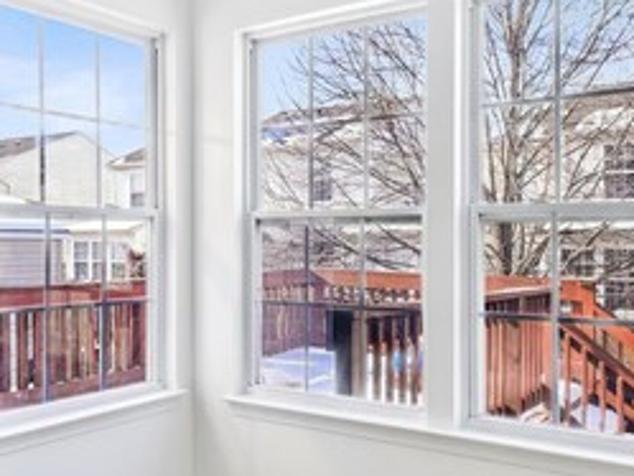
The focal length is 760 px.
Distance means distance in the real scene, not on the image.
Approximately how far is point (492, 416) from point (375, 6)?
1627 mm

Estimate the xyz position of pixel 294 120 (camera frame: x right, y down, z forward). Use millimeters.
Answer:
(-101, -504, 3288)

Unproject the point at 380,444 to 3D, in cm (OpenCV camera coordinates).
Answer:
(24, 79, 292)

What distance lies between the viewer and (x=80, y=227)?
308 centimetres

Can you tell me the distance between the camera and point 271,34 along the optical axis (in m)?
3.33

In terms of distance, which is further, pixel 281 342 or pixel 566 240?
pixel 281 342

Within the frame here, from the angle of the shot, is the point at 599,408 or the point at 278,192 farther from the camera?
the point at 278,192

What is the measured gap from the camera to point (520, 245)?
2.71 m

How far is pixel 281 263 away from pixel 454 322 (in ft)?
2.91

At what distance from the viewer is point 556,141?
263cm

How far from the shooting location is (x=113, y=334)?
3.23m

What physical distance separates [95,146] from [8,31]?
55 cm

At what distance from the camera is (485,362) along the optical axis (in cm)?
280

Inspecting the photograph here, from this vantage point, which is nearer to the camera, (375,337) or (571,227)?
(571,227)

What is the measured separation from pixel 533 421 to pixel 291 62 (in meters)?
1.77

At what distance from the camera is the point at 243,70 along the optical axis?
338 centimetres

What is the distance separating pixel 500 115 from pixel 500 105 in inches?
1.4

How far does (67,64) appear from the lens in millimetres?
3054

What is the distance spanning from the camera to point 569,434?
8.42ft

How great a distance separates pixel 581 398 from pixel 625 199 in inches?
26.7

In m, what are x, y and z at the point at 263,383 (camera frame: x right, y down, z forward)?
(-0.24, 0.65, 3.38)
